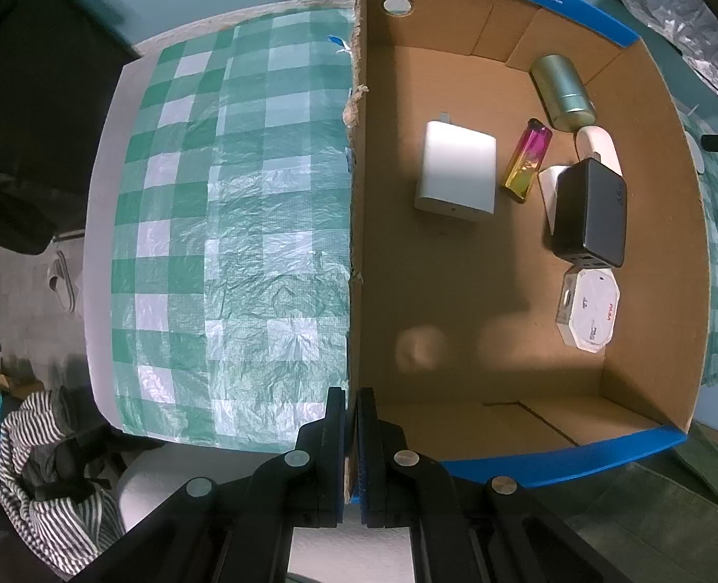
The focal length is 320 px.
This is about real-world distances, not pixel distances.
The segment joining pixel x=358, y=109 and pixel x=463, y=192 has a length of 10.5 cm.
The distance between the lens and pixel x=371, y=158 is 21.3 cm.
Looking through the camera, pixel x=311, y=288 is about 21.6 cm away.
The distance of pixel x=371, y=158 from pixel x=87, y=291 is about 27.4 cm.
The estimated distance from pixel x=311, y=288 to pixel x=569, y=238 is 17.8 cm.
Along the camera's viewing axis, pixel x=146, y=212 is 21.5 cm out.
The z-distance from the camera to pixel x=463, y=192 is 18.5 cm.
